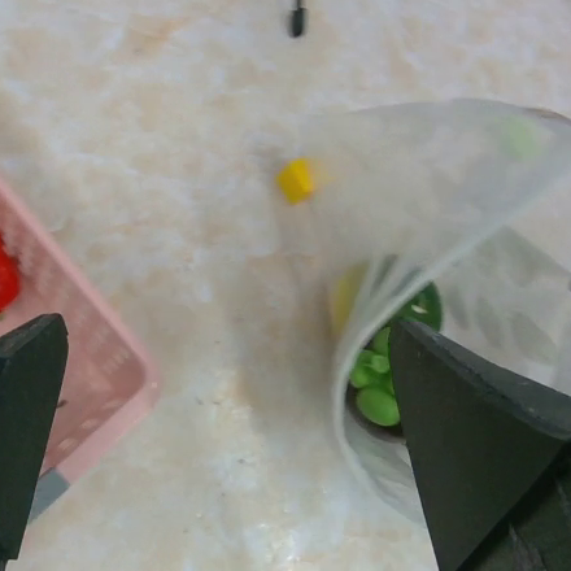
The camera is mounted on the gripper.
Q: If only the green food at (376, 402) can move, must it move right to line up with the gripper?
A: nope
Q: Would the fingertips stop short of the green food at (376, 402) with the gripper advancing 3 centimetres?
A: yep
